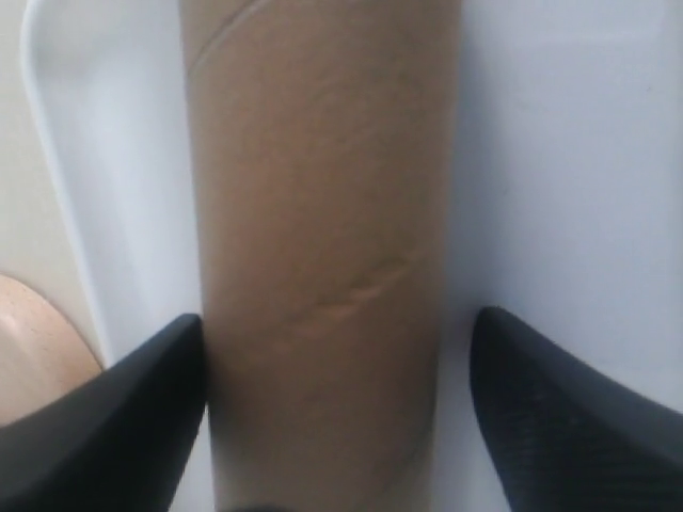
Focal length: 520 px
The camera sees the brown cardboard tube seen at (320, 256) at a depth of eighty-nine millimetres.
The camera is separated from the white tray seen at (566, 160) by one hundred fourteen millimetres.
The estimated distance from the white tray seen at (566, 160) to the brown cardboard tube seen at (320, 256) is sixty-one millimetres.
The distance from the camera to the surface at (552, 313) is one hundred twenty-three millimetres.
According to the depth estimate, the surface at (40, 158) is one hundred eighty-nine millimetres from the camera.
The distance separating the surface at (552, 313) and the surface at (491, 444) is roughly thirty-five millimetres.
